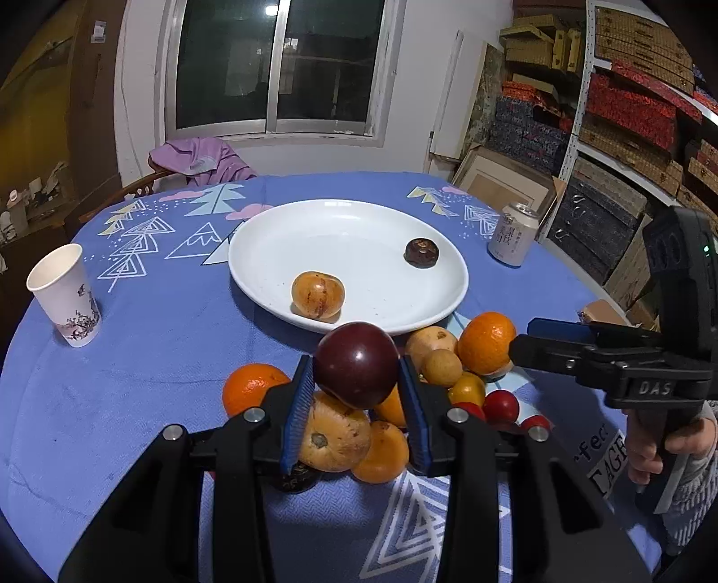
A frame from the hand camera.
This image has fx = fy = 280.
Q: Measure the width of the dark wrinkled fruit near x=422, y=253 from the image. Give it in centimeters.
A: 4.0 cm
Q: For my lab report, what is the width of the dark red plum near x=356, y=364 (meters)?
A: 0.039 m
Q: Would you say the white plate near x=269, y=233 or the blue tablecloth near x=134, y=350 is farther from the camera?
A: the white plate
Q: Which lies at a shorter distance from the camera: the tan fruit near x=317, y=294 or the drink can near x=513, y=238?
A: the tan fruit
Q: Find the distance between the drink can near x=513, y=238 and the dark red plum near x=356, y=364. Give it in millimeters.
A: 358 mm
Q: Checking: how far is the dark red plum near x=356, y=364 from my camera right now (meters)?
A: 0.111 m
